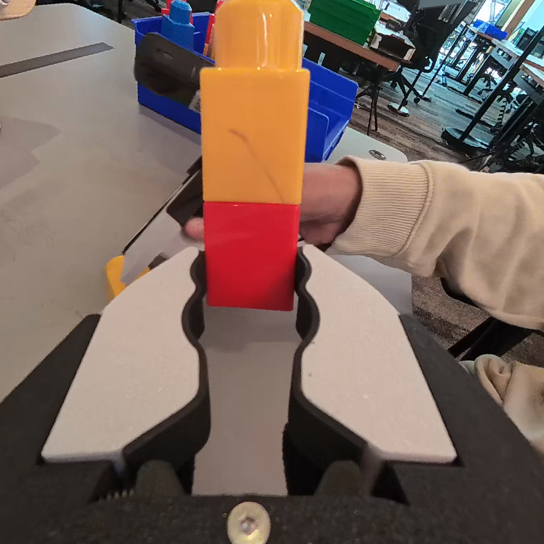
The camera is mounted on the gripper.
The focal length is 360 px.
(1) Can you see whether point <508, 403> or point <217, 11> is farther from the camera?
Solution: Point <508, 403>
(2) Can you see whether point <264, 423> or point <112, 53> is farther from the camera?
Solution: Point <112, 53>
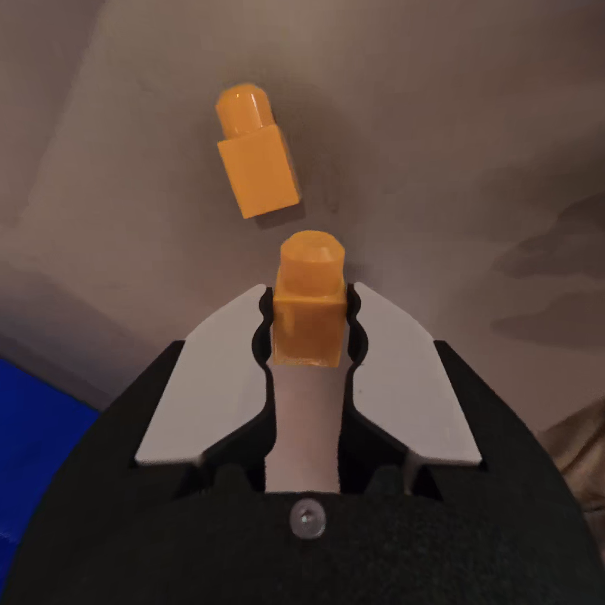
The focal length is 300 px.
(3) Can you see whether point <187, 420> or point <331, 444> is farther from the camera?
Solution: Point <331, 444>
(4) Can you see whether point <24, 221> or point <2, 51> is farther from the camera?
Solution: Point <24, 221>
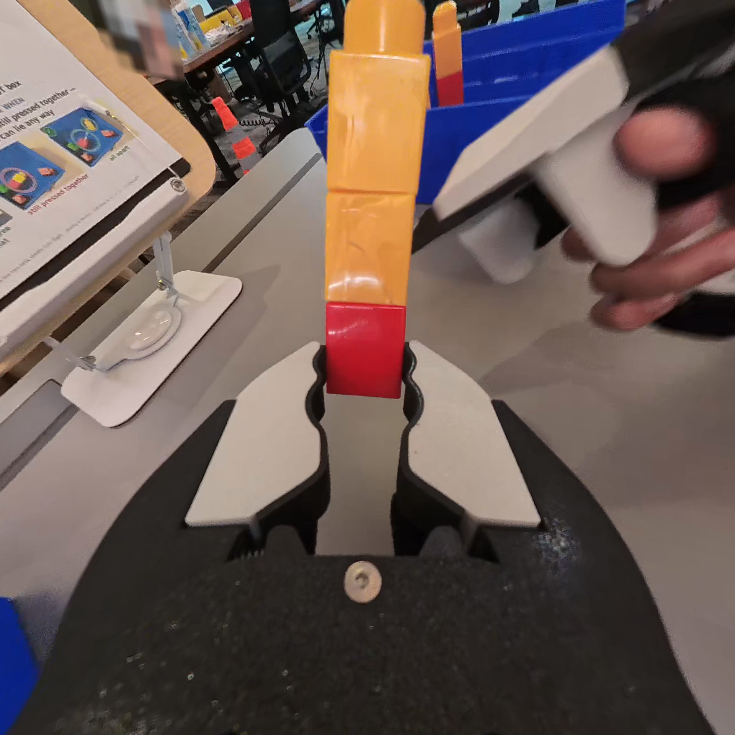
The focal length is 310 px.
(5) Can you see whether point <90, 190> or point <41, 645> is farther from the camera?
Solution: Point <90, 190>
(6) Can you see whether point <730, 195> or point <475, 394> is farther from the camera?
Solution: Point <730, 195>
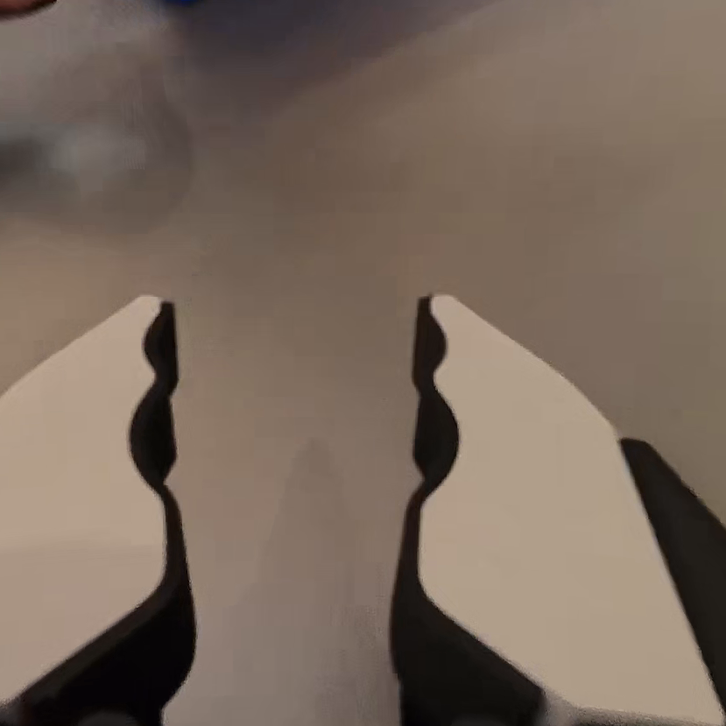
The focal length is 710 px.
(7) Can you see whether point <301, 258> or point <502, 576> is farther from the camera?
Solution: Point <301, 258>
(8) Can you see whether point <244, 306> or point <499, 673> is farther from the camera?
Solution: Point <244, 306>
